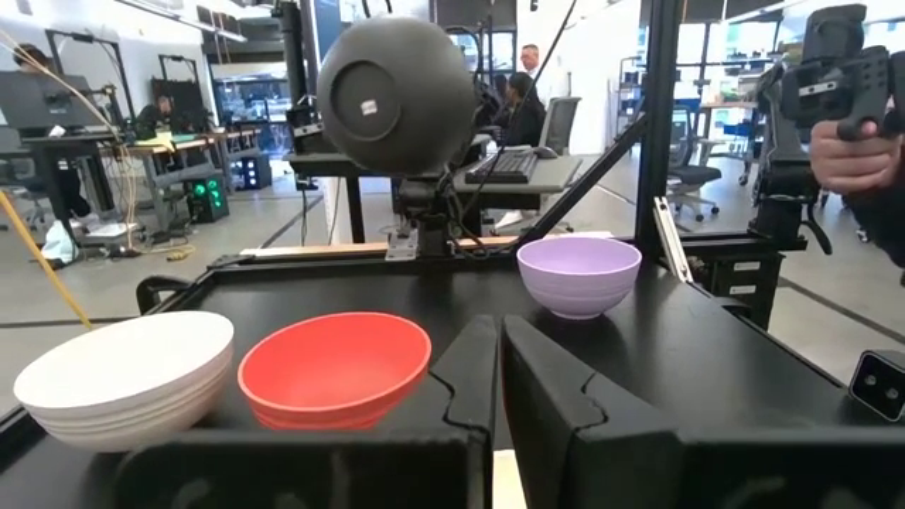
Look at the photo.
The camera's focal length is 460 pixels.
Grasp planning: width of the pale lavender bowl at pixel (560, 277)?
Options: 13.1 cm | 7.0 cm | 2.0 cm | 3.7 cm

13.1 cm

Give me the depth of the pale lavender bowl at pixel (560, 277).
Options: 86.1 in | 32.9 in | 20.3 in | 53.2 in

20.3 in

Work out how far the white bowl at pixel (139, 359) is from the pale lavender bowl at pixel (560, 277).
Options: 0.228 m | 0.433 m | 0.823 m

0.433 m

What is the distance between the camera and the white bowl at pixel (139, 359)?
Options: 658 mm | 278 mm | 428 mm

428 mm

